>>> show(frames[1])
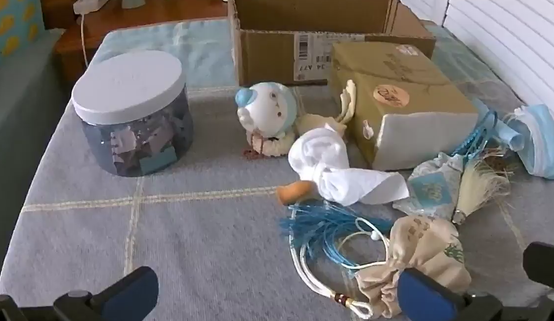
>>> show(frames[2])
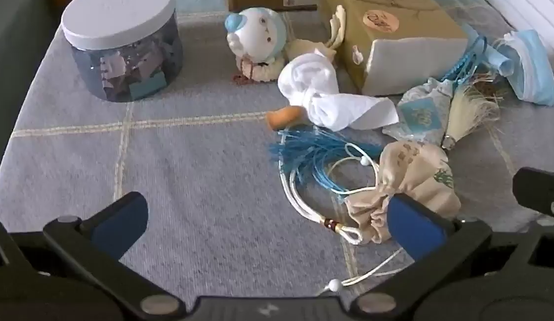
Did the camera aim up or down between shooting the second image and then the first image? Up
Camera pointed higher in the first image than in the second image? Yes
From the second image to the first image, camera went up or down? Up
